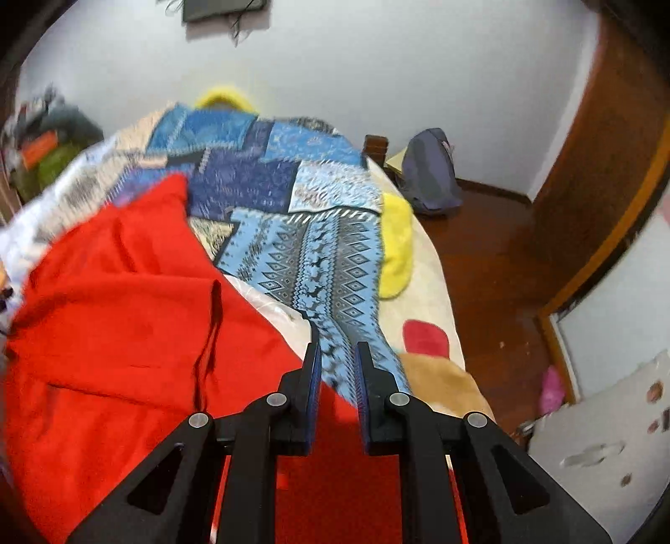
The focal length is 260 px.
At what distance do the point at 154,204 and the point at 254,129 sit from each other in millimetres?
328

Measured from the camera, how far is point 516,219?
4.733ft

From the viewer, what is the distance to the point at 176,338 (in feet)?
0.531

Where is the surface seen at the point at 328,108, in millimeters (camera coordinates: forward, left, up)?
(1101, 46, 894)

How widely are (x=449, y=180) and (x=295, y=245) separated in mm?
1181

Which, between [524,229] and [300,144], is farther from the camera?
[524,229]

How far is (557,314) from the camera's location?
82.0cm

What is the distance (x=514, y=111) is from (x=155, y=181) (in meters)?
1.788

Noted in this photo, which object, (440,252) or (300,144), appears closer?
(300,144)

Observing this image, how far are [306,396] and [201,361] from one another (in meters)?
0.121

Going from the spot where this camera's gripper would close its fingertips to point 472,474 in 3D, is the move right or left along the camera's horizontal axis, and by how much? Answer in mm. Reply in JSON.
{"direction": "right", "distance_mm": 33}

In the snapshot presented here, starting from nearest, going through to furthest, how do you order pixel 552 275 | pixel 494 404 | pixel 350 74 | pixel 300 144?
pixel 300 144
pixel 494 404
pixel 350 74
pixel 552 275

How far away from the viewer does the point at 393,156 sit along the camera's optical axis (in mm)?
1304

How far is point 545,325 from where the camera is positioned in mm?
844

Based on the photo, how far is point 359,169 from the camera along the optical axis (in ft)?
1.337

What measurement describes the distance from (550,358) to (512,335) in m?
0.232

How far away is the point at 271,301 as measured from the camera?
218 millimetres

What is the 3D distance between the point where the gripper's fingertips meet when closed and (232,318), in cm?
9.5

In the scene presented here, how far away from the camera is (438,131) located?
3.675ft

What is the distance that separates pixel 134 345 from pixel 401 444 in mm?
209

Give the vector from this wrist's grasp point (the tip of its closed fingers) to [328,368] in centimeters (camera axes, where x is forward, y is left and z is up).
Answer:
(5.3, 0.8, -2.6)

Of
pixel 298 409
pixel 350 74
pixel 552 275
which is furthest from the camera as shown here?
pixel 552 275

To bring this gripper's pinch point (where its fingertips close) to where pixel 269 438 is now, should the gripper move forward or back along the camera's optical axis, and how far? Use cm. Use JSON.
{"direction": "back", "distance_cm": 7.1}

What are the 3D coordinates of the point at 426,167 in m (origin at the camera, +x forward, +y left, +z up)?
(1.162, -0.450, 0.590)

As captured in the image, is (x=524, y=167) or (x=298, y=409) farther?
(x=524, y=167)

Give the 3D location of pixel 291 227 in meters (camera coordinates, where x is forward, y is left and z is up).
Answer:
(0.311, 0.057, 0.069)

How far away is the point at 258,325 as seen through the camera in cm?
18.4
